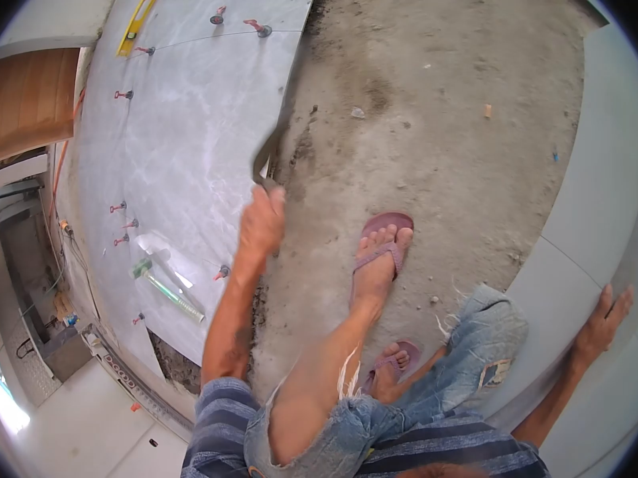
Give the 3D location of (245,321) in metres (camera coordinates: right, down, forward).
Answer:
(-0.109, 0.123, 0.340)

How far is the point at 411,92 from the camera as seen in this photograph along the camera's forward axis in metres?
0.385

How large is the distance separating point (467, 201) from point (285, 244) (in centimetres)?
41.9

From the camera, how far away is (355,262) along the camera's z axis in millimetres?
520

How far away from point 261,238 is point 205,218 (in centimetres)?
31.0

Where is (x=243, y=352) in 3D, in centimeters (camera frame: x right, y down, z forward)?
(-11.4, 17.4, 33.5)

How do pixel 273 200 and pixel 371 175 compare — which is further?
pixel 371 175

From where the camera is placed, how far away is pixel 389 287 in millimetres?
486

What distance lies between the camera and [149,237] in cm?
69.7

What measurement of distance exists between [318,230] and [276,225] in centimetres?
17.5

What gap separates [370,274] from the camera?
48.1 centimetres

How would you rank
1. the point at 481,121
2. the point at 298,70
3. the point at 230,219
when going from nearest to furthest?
the point at 481,121 → the point at 298,70 → the point at 230,219

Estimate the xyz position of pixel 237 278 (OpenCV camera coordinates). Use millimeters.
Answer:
(-122, 59, 350)

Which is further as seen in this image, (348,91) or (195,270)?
(195,270)

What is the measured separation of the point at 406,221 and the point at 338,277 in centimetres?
19.9

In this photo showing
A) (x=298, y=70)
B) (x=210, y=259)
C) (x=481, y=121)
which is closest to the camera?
(x=481, y=121)

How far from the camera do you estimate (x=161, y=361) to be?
110.1 cm

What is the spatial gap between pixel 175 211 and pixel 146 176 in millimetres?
160

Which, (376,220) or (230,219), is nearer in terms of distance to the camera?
(376,220)

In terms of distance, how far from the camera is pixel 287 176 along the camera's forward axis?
51.7 centimetres

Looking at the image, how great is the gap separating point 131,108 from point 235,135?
0.471 meters

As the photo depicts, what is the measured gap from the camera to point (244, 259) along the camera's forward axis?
1.184 ft

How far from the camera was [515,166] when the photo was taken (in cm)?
36.4
